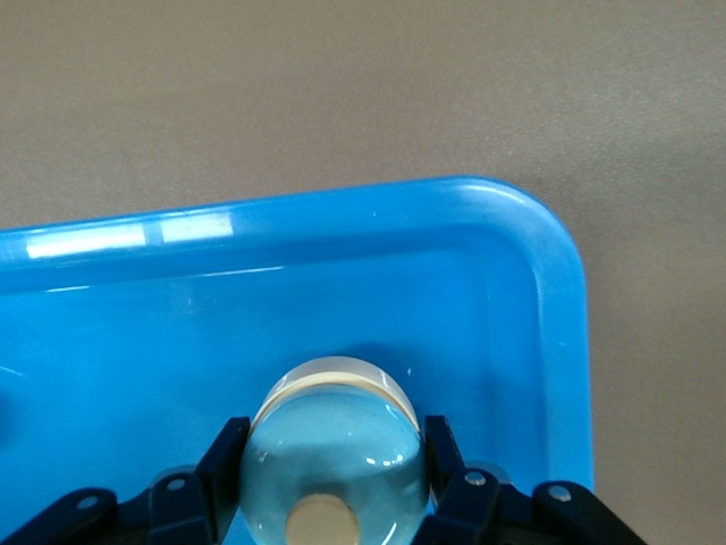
The distance from the camera to the point at (145,402) is 0.180m.
The distance from the camera to the tray at (339,228) is 0.132m.
The distance from the camera to the point at (391,362) is 0.166m.
The distance from the camera to the point at (567,72) is 0.149m.
The distance from the camera to the point at (585,170) is 0.153m.
